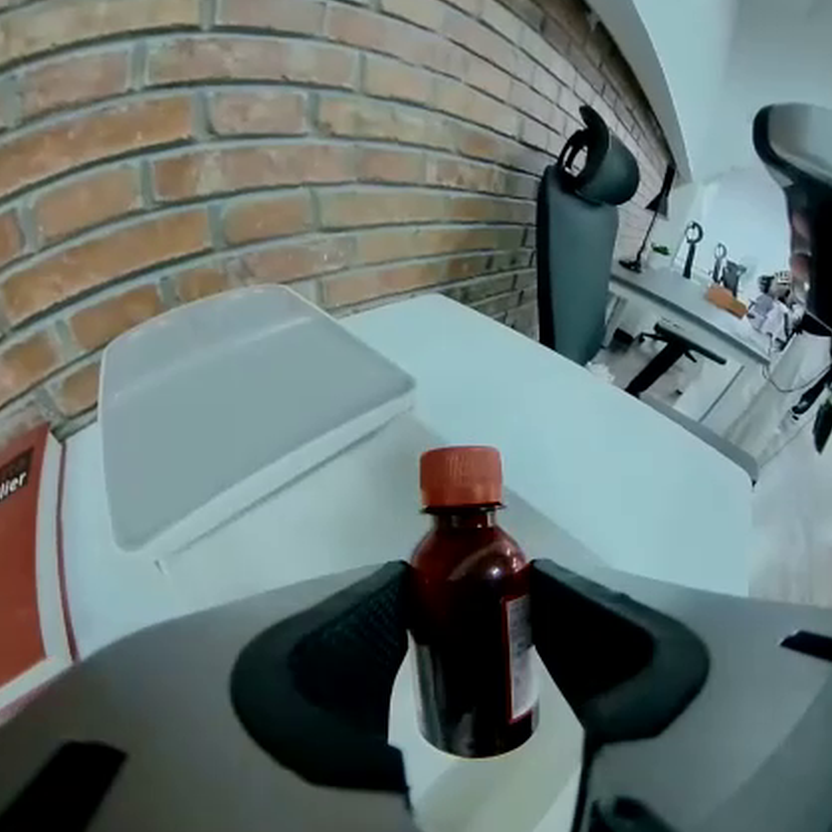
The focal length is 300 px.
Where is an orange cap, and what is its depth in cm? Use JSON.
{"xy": [462, 478], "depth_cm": 10.4}
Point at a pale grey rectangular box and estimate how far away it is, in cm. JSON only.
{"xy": [241, 409], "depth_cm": 16.2}
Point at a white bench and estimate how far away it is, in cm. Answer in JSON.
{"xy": [622, 452], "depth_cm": 29.9}
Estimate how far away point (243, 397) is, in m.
0.168
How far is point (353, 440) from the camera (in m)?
0.164
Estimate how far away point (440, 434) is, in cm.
28.0
